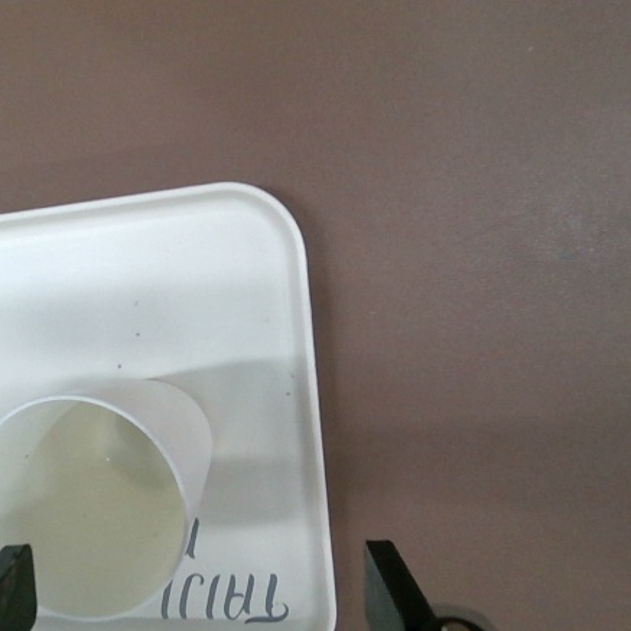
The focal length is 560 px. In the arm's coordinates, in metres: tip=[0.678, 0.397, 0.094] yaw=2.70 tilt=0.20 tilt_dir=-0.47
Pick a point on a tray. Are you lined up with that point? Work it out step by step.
Tray: pixel (247, 289)
Spot straight below the gripper: (249, 459)
Error right in the picture ≈ 0.000 m
Error up in the picture ≈ 0.076 m
Picture right, in the arm's axes = (cos(yaw), sin(yaw)) = (cos(2.70), sin(2.70)) = (-0.904, 0.427)
Picture up, in the arm's axes = (-sin(yaw), cos(yaw)) = (-0.427, -0.904)
Move = error right × picture right + error up × picture up = 0.000 × (-0.904, 0.427) + 0.076 × (-0.427, -0.904) = (-0.032, -0.069) m
Target = tip + move = (0.678, 0.397) + (-0.032, -0.069) = (0.646, 0.328) m
Length of the move = √((-0.032)² + (-0.069)²) = 0.076 m
Lined up (within 0.02 m)? 0.076 ≥ 0.02, so no
